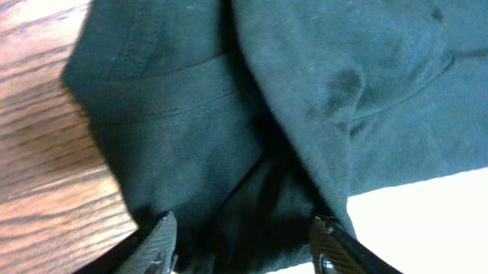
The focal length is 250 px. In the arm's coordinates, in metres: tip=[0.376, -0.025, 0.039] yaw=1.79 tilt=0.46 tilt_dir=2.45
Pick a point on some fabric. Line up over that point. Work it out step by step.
Fabric: pixel (275, 106)
Going straight down, the gripper lands at: (216, 187)
Error right in the image ≈ 0.031 m
Error up in the image ≈ 0.042 m
Image right, in the arm's axes = (cos(yaw), sin(yaw)) = (cos(1.79), sin(1.79)) = (-0.217, 0.976)
Image up, in the arm's axes = (-sin(yaw), cos(yaw)) = (-0.976, -0.217)
Move = error right * image right + error up * image up = 0.031 * (-0.217, 0.976) + 0.042 * (-0.976, -0.217) = (-0.048, 0.021) m
Target = tip + move = (0.376, -0.025) + (-0.048, 0.021) = (0.328, -0.004) m
Distance to move = sqrt((-0.048)^2 + 0.021^2) = 0.052 m
Lined up to begin with (within 0.02 m)? 0.052 >= 0.02, so no
